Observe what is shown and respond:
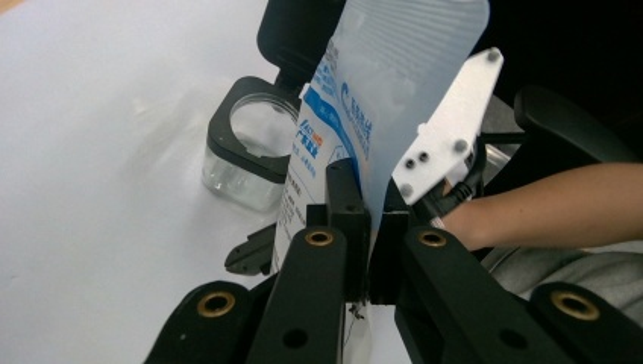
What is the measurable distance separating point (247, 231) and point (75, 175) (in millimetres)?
141

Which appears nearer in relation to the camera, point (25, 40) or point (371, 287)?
point (371, 287)

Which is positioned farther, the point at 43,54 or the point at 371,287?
the point at 43,54

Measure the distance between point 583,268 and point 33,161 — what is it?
559mm

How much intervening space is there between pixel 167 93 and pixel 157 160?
0.073 meters

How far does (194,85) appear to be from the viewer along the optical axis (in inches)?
13.01

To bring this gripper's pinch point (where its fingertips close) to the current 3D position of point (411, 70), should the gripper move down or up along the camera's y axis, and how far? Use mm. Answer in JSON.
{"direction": "up", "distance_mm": 28}

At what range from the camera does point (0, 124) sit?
0.252 m

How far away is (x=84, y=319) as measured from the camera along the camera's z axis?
8.70 inches

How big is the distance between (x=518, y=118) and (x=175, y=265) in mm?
437

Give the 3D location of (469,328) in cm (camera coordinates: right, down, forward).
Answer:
(2.3, 2.3, 5.1)

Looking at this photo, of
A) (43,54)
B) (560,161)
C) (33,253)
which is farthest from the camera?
(560,161)

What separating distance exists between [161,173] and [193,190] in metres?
0.030

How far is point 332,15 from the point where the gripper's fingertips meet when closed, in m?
0.162

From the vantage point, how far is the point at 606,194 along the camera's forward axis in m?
0.310

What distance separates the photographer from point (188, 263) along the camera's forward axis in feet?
0.851

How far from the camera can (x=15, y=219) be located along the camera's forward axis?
23.0 cm

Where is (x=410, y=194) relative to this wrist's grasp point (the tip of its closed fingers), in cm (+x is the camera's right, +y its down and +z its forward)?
(3.1, 0.4, 3.9)

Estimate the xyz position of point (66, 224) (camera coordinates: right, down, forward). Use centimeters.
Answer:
(-18.8, 3.1, 24.0)

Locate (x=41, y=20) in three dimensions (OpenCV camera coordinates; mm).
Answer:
(-257, -149, 300)

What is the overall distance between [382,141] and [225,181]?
229mm

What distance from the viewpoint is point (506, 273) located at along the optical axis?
414 millimetres

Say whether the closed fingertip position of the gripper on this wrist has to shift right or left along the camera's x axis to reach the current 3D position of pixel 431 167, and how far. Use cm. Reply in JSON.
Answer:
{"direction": "right", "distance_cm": 4.0}

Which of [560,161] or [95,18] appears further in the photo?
[560,161]

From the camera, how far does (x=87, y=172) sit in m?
0.260

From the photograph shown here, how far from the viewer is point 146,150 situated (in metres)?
0.285

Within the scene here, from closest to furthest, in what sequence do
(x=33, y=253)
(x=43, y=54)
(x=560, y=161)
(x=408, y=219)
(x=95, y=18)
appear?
(x=408, y=219) < (x=33, y=253) < (x=43, y=54) < (x=95, y=18) < (x=560, y=161)
